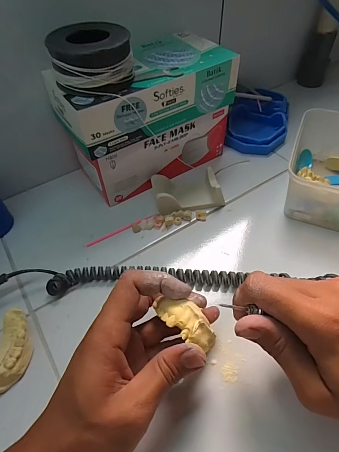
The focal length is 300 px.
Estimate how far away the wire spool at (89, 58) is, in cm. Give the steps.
Endpoints: (49, 57), (133, 57)
True span: about 8.5 cm
Span in the image = 133 - 49 = 84 px
Depth = focal length * true span / span in the image = 300 * 8.5 / 84 = 30.4 cm
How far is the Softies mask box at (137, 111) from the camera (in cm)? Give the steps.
Endpoints: (54, 113), (240, 61)
True span: about 23.4 cm
Span in the image = sqrt((240 - 54)^2 + (113 - 61)^2) = 193 px
Depth = focal length * true span / span in the image = 300 * 23.4 / 193 = 36.4 cm
